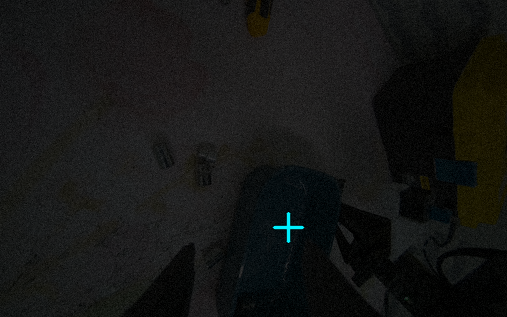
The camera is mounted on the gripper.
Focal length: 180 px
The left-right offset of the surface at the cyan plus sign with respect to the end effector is 0.069 m right.
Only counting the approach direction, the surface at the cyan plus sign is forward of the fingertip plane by 0.169 m.
